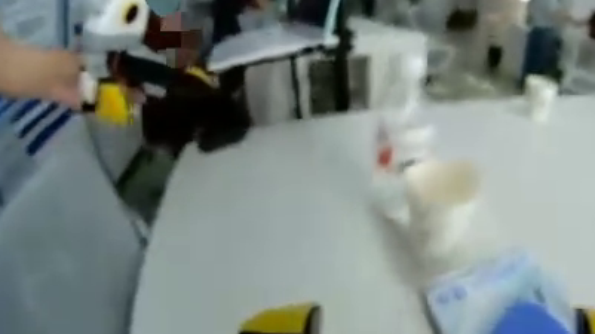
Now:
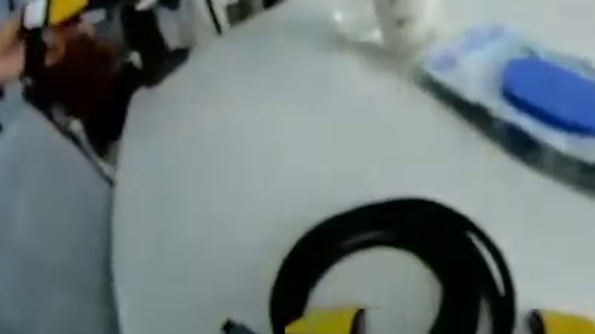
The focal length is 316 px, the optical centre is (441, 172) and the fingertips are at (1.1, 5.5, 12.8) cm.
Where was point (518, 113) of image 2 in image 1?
out of view
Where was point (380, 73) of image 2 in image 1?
[394, 278]
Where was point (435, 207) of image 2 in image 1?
out of view
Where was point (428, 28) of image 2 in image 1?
[451, 244]
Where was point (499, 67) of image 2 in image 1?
[497, 314]
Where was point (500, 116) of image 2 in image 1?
out of view
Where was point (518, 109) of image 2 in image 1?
out of view
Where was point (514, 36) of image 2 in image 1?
[529, 271]
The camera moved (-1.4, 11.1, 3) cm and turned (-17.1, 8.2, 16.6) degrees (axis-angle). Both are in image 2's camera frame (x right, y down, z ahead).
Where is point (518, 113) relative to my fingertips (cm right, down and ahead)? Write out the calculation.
Match in image 1: out of view, so can't triangulate
Depth by eye ~ 19.3 cm
Right of the camera ~ 4.9 cm
Down from the camera ~ -3.8 cm
From the fingertips = (right, down, depth) - fingertips = (4.9, -3.8, 19.3) - (1.1, 5.5, 12.8) = (3.8, -9.3, 6.5) cm
Between the fingers? no
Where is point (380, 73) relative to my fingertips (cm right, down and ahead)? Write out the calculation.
Match in image 1: (394, 278)
Lens distortion: too large to triangulate
Depth by eye ~ 25.8 cm
Right of the camera ~ -5.2 cm
Down from the camera ~ -8.5 cm
From the fingertips = (right, down, depth) - fingertips = (-5.2, -8.5, 25.8) - (1.1, 5.5, 12.8) = (-6.3, -14.0, 13.0) cm
Between the fingers? no
